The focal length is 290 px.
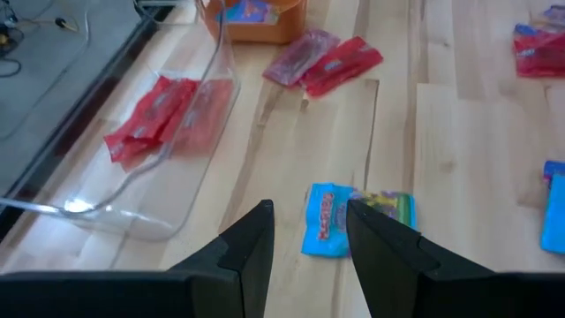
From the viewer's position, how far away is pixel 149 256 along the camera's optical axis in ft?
0.889

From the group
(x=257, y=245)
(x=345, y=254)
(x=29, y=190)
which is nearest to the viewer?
(x=257, y=245)

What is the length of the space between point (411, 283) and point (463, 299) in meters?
0.016

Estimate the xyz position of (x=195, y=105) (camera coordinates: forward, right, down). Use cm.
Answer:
(34.5, -10.8, -6.8)

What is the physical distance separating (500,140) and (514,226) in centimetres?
9.2

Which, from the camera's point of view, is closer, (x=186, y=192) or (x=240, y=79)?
(x=186, y=192)

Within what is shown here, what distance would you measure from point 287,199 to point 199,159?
113 mm

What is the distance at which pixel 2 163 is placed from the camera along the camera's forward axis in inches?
13.02

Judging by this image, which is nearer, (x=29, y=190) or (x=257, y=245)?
(x=257, y=245)

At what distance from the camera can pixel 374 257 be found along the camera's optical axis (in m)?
0.080

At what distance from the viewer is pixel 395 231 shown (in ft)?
0.253

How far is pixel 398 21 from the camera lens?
0.402 m

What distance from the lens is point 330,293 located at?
0.772 feet

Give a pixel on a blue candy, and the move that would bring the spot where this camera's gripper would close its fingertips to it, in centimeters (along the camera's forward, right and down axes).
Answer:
(328, 219), offset (15.0, 3.0, 3.3)

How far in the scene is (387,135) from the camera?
1.008ft

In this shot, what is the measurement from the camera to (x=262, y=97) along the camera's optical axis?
0.359 meters

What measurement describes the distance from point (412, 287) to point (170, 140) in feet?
1.013

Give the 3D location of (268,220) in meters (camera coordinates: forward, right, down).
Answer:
(0.087, -0.005, 0.018)
